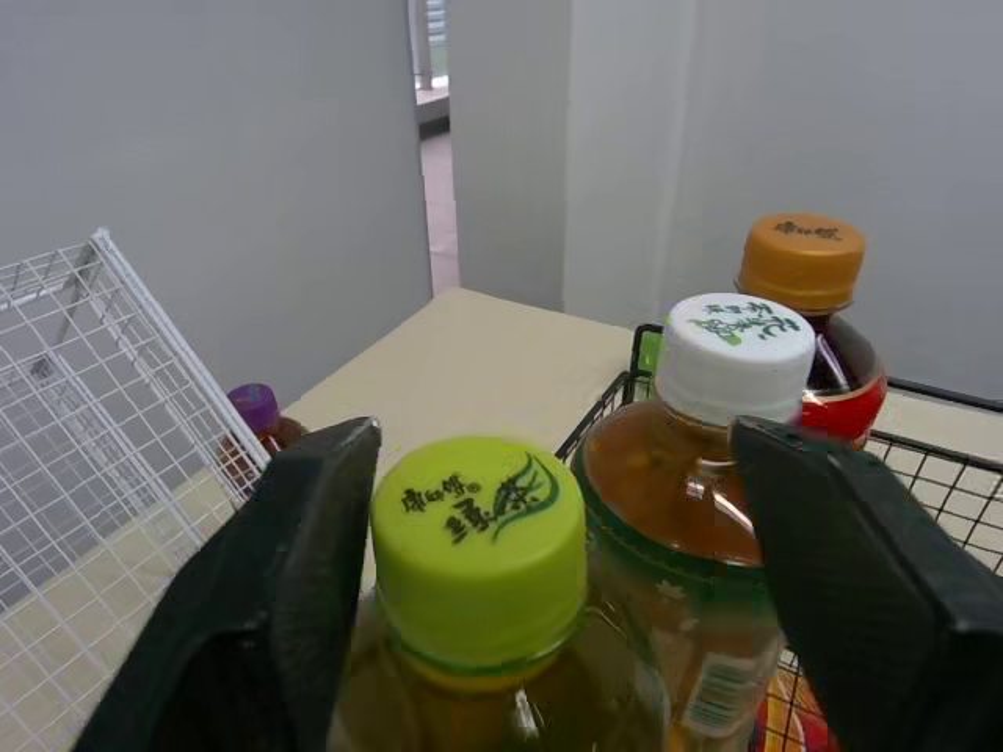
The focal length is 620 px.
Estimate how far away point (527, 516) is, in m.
0.08
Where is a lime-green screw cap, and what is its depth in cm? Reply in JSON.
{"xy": [478, 517], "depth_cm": 7.8}
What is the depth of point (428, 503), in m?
0.08
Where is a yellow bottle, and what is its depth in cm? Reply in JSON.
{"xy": [489, 649], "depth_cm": 7.5}
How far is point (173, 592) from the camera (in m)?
0.06
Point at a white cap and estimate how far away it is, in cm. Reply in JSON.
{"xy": [740, 351], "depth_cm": 11.2}
